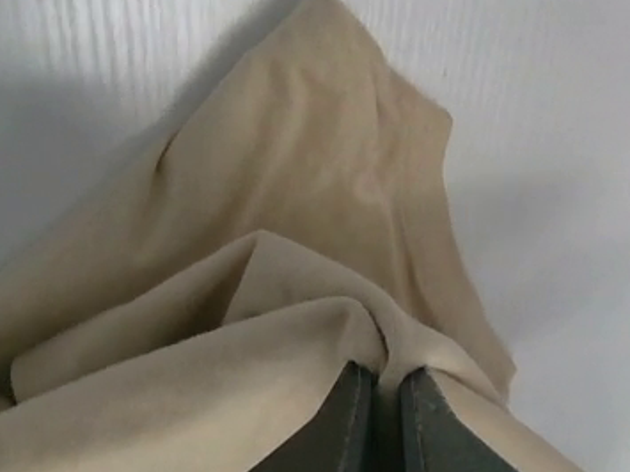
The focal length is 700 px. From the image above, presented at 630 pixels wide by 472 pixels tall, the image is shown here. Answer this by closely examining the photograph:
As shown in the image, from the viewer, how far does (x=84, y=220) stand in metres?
0.223

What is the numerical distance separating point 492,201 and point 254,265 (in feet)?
0.450

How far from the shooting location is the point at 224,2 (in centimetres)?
23.0

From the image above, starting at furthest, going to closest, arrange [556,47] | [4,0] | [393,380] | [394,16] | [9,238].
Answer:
1. [556,47]
2. [394,16]
3. [9,238]
4. [4,0]
5. [393,380]

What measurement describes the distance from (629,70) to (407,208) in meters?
0.154

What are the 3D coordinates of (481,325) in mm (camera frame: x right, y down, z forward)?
(80, 44, 334)

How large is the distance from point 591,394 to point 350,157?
1.004 feet

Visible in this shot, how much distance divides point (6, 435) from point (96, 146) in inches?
3.70

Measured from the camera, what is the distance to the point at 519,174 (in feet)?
1.097

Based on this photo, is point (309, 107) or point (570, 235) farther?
point (570, 235)

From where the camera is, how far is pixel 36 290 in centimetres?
22.2

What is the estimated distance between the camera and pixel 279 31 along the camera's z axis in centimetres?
23.5

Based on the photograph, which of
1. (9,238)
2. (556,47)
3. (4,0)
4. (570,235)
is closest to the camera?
(4,0)

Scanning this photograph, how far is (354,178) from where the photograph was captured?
0.260 metres

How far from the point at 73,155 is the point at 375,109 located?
101mm

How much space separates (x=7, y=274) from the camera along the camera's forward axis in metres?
0.221

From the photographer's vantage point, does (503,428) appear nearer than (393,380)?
No

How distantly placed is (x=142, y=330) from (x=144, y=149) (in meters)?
0.059

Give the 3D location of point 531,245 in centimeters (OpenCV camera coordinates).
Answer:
(11.3, 0.5, 36.2)

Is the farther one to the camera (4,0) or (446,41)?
(446,41)

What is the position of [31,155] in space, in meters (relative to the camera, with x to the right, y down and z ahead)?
(-0.084, -0.023, 0.218)

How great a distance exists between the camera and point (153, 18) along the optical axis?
221mm

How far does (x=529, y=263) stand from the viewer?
367mm
